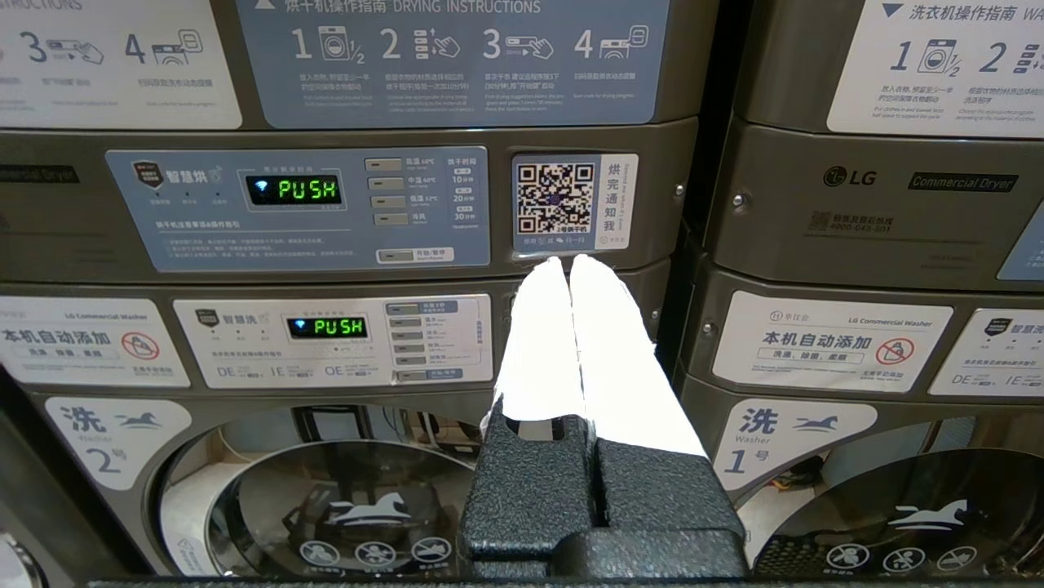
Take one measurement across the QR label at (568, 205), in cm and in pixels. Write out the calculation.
True size ≈ 10.0 cm
Edges: (512, 206), (633, 204)
Apparent size = √((633 - 512)² + (206 - 204)²) = 121 px
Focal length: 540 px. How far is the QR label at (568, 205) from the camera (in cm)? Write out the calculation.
Depth = focal length × true size / apparent size = 540 × 10.0 / 121 = 44.6 cm
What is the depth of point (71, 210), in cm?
41.6
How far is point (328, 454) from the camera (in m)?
0.612
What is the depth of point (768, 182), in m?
0.431
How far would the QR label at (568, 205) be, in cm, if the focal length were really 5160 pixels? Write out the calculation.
Depth = focal length × true size / apparent size = 5160 × 10.0 / 121 = 426.4 cm
